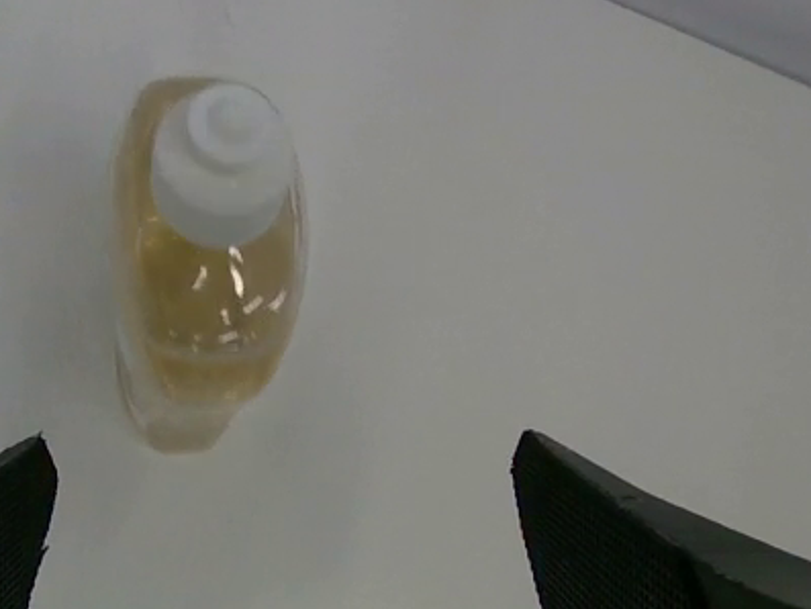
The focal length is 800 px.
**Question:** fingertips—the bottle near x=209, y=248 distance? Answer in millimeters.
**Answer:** My estimate: 58 millimeters.

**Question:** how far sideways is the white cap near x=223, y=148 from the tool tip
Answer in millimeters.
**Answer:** Looks like 12 millimeters to the left.

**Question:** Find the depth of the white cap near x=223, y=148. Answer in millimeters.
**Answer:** That's 167 millimeters.

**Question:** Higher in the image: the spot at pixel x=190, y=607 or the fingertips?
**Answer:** In the image, the fingertips appear higher than the spot at pixel x=190, y=607.

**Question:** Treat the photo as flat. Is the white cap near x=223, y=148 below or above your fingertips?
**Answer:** The white cap near x=223, y=148 appears above the fingertips in the photo.

